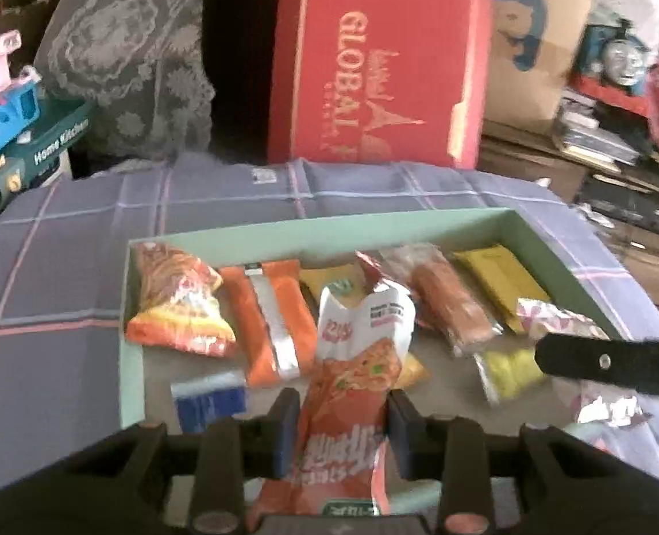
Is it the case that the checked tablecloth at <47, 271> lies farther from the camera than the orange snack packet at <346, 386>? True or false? True.
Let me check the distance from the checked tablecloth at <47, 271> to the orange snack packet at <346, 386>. Approx. 14.0 in.
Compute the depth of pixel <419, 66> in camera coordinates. Approx. 23.2 in.
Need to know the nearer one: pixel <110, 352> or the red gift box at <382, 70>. Pixel <110, 352>.
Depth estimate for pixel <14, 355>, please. Approx. 10.8 in.
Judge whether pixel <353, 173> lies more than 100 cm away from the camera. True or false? False.
